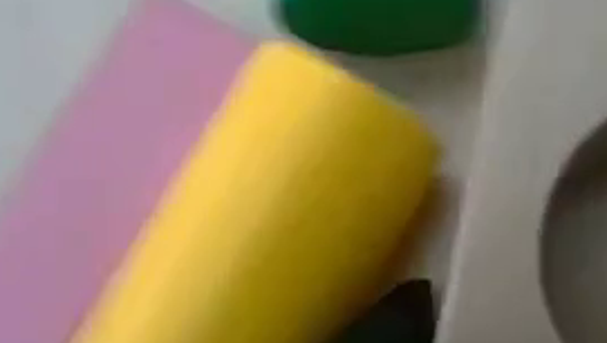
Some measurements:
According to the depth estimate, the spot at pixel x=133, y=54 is 11.6 centimeters from the camera.
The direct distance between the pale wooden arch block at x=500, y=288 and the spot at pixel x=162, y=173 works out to 5.3 centimeters.
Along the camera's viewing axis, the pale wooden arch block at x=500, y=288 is 7.9 centimeters out.
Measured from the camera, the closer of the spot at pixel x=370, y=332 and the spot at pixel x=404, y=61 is the spot at pixel x=370, y=332.
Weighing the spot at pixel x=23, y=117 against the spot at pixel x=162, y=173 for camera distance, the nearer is the spot at pixel x=162, y=173.
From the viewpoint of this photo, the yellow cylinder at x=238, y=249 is 9.1 centimeters away.
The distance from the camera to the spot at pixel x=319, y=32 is 11.0 centimeters.
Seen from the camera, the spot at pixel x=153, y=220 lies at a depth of 10.1 centimeters.
